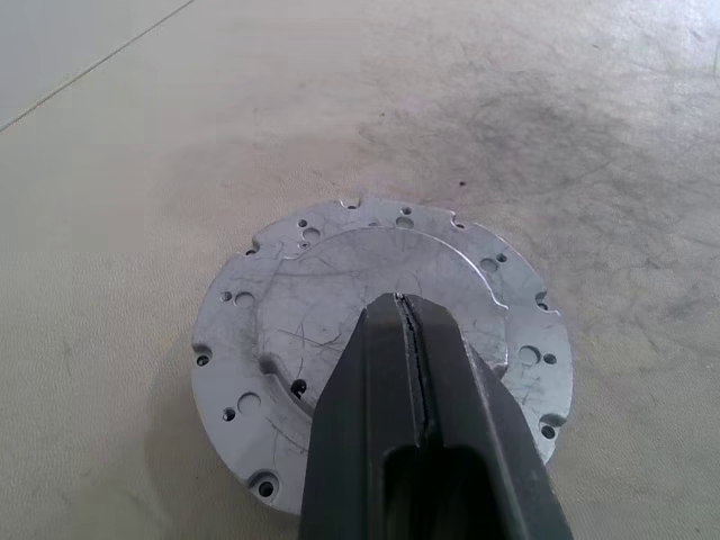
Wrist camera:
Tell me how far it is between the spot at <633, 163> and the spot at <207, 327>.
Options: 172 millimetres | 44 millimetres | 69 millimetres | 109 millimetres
172 millimetres

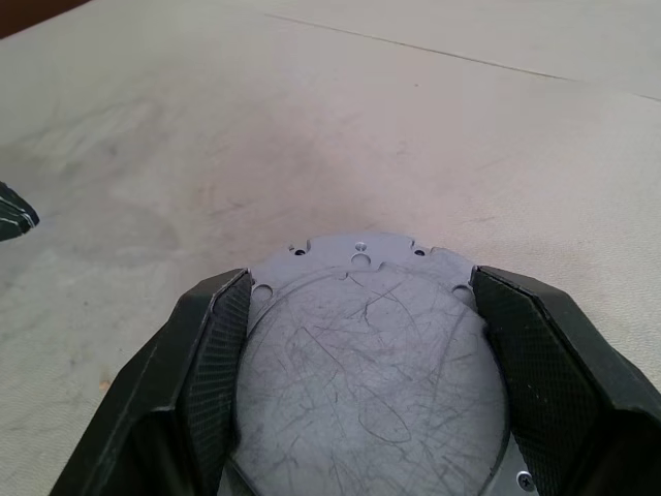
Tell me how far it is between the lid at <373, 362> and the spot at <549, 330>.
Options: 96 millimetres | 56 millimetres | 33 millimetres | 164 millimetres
33 millimetres

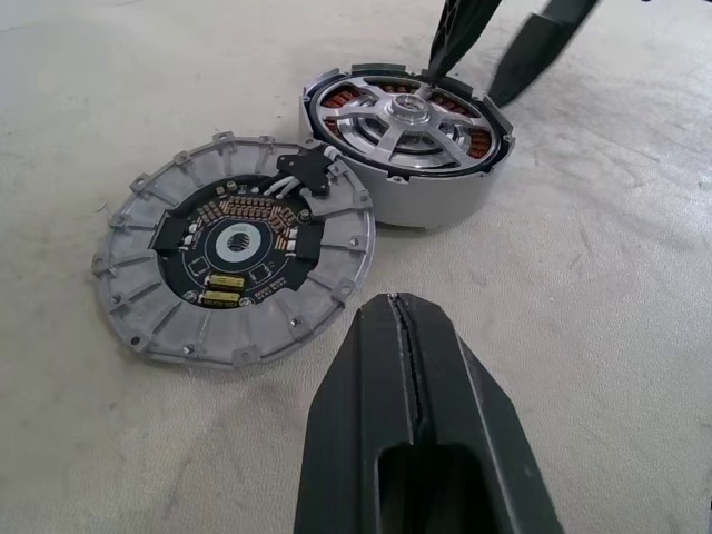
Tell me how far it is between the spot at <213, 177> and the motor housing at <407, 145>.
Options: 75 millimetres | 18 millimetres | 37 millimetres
75 millimetres

